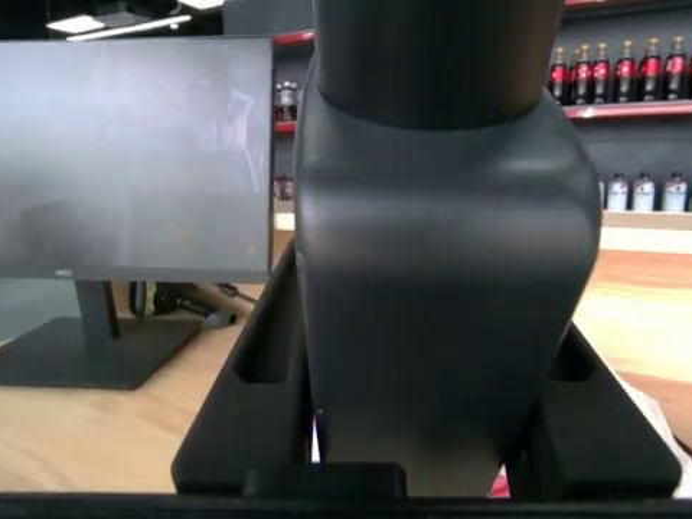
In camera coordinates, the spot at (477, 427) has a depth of 77 mm.
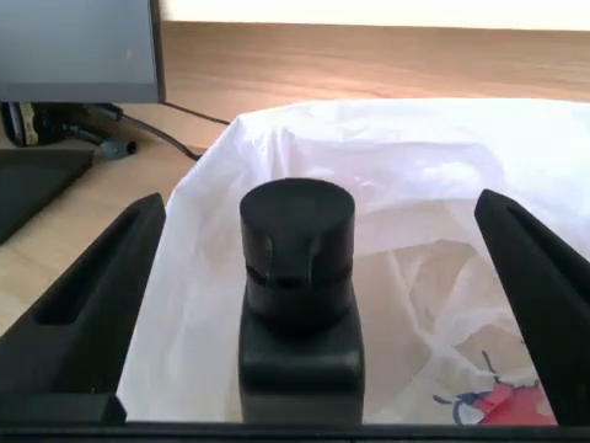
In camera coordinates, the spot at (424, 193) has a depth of 223 mm.
